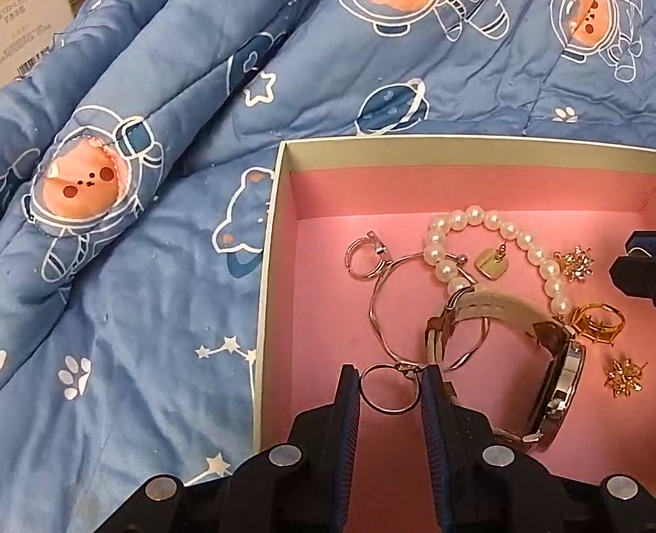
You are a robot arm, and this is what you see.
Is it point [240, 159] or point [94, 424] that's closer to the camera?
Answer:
Point [94, 424]
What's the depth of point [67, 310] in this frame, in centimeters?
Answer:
16.9 cm
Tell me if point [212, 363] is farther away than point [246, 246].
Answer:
No
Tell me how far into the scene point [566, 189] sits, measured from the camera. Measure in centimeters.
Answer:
17.6 cm
